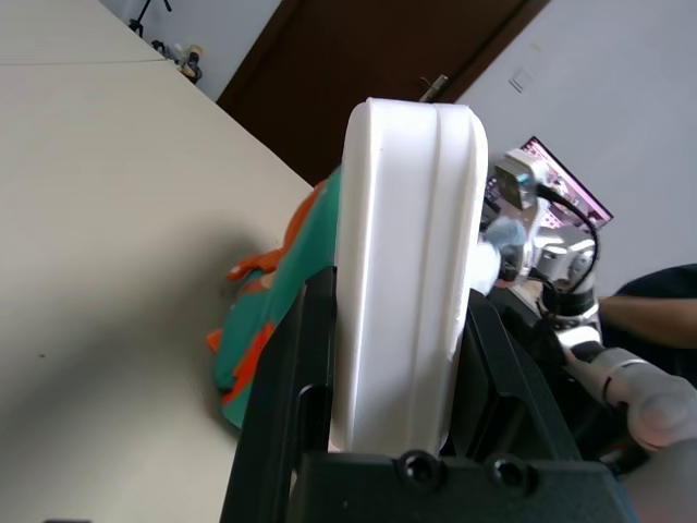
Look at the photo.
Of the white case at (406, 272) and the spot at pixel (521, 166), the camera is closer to the white case at (406, 272).
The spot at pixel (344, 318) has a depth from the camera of 4.0 inches.
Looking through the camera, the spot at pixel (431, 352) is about 4.0 inches away.
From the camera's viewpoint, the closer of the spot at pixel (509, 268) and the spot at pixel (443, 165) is the spot at pixel (443, 165).
